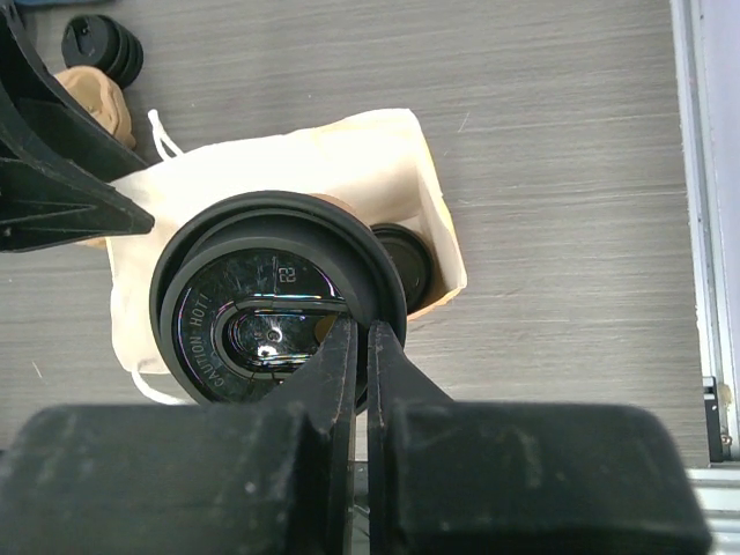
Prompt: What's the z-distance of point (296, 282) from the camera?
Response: I'd say 13.9 centimetres.

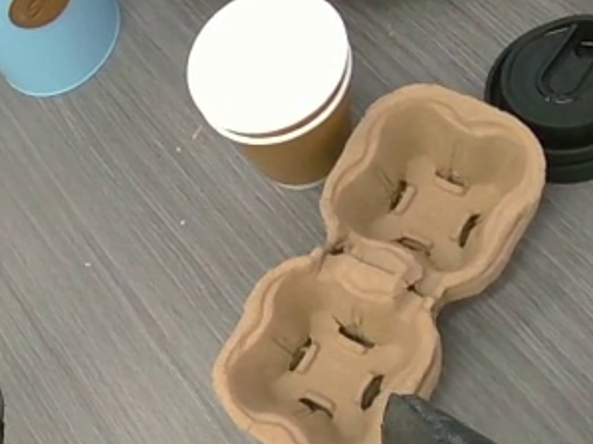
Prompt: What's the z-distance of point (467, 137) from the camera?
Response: I'd say 44.3 centimetres.

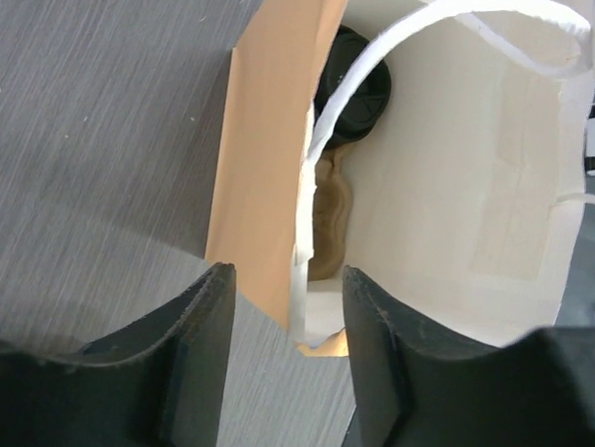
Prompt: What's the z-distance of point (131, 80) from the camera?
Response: I'd say 35.1 centimetres.

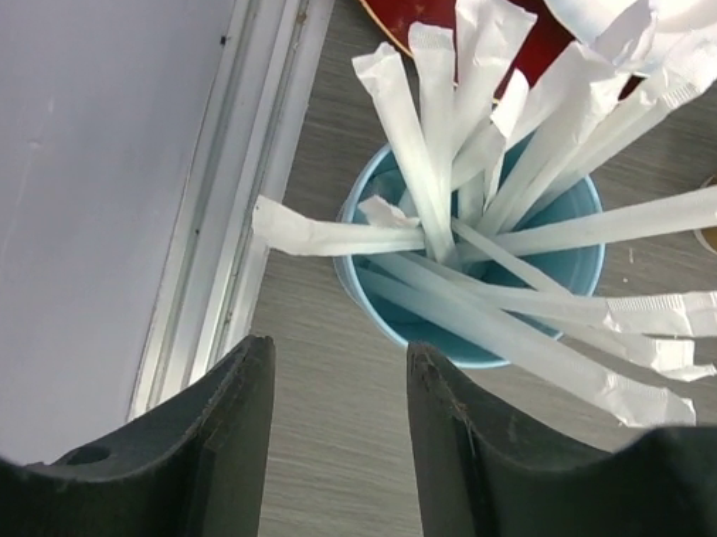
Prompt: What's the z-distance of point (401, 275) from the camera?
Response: I'd say 25.3 centimetres.

